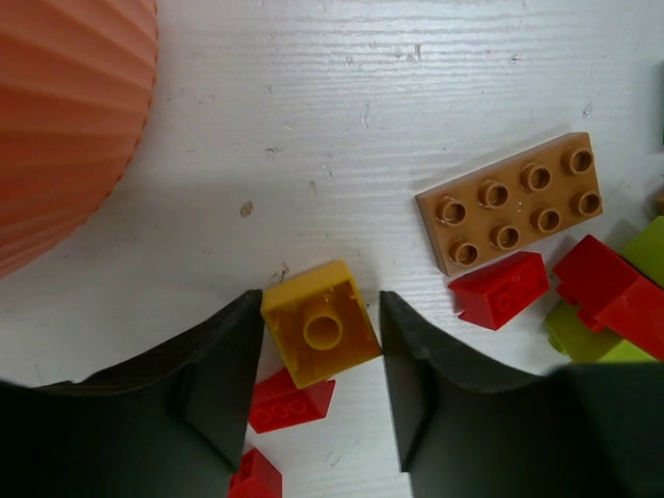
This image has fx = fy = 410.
Please estimate how far the spot at (54, 191) lies from the spot at (143, 102).
a. 0.041 m
b. 0.023 m
a
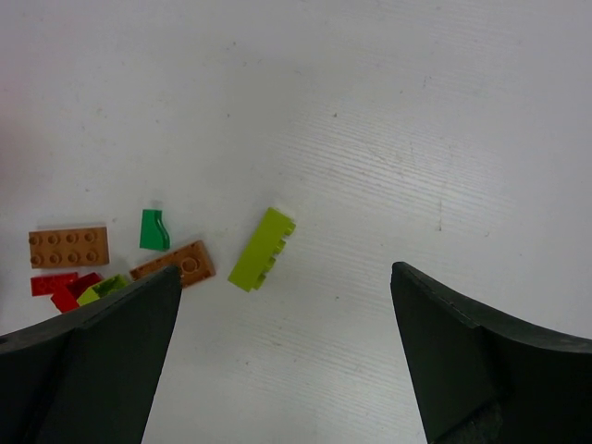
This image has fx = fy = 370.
Please estimate how far the spot at (369, 355) lies from the spot at (76, 294).
a. 0.092 m
b. 0.235 m
c. 0.058 m
d. 0.147 m
b
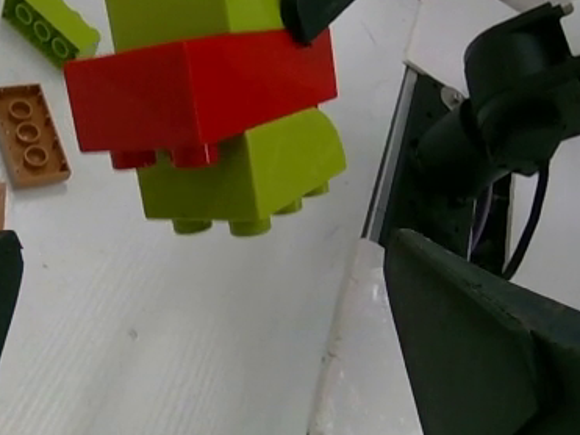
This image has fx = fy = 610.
Please estimate how far the spot at (371, 88) lies from the spot at (216, 185).
a. 0.921 m
b. 0.422 m
c. 2.011 m
b
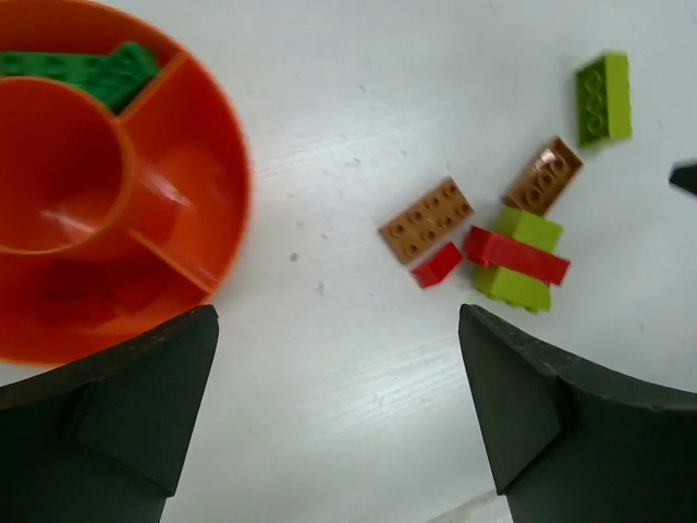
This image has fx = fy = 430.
Please estimate how far the spot at (254, 31) lies from the spot at (429, 410).
a. 0.195 m
b. 0.285 m
c. 0.414 m
b
